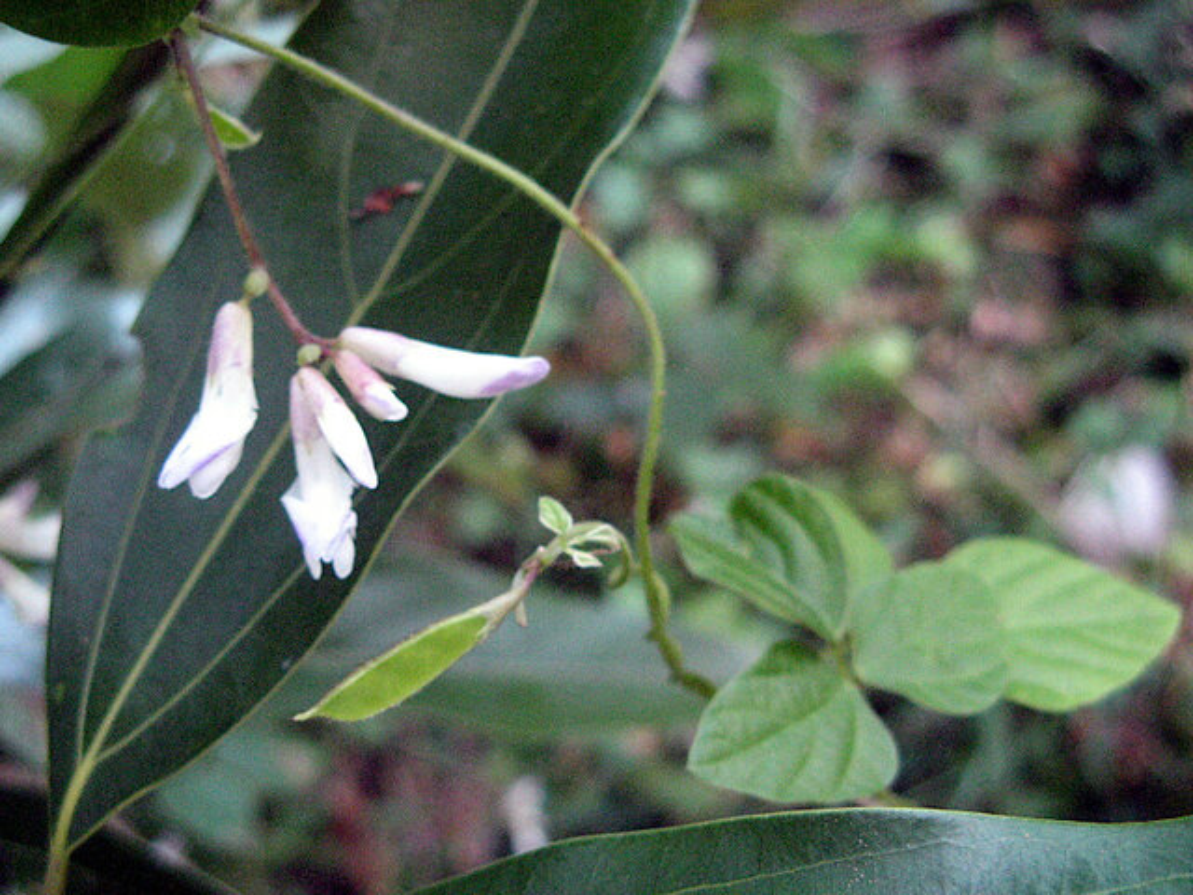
Can I get the width of the green leaflet at pixel (1067, 621), in cm?

1.4

Can I get the width of the cluster of white flowers at pixel (325, 422), in cm?

3.2

Can I get the width of the brown twig at pixel (235, 196), in cm?

0.1

